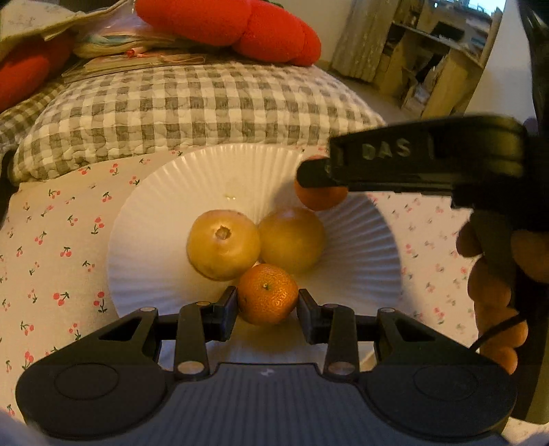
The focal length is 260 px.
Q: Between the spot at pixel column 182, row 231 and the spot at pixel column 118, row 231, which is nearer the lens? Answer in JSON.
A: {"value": "spot at pixel column 118, row 231"}
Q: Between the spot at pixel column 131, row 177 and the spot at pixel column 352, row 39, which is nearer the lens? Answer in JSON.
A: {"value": "spot at pixel column 131, row 177"}
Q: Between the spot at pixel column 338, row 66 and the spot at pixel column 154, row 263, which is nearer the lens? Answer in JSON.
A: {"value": "spot at pixel column 154, row 263"}
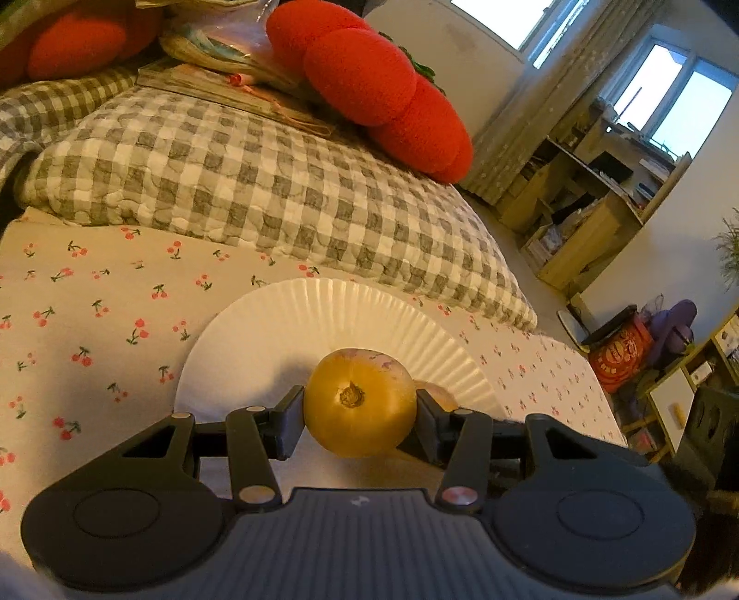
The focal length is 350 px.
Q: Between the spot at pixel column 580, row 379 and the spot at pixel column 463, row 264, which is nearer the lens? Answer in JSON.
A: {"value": "spot at pixel column 463, row 264"}
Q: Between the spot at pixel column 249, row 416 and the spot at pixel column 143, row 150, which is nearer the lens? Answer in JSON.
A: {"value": "spot at pixel column 249, row 416"}
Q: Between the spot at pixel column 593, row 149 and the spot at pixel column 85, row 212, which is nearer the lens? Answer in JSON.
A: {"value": "spot at pixel column 85, row 212"}
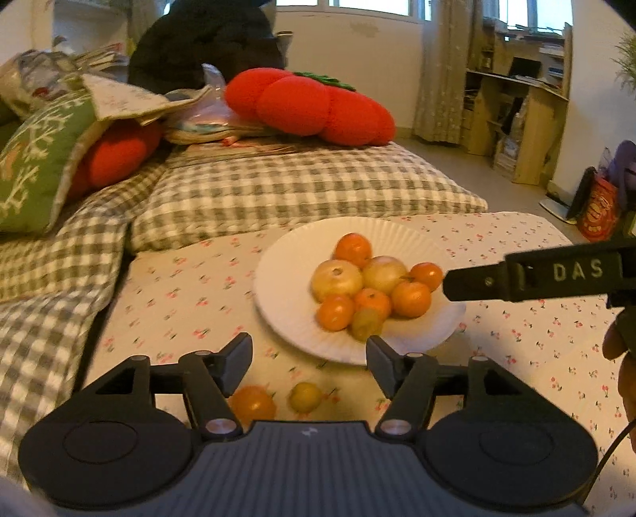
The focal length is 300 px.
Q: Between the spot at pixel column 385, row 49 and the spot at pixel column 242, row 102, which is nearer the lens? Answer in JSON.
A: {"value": "spot at pixel column 242, row 102"}
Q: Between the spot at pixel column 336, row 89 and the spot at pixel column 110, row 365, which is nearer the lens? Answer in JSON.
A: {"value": "spot at pixel column 110, row 365"}
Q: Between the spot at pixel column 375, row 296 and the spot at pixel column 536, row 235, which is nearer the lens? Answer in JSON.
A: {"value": "spot at pixel column 375, row 296"}
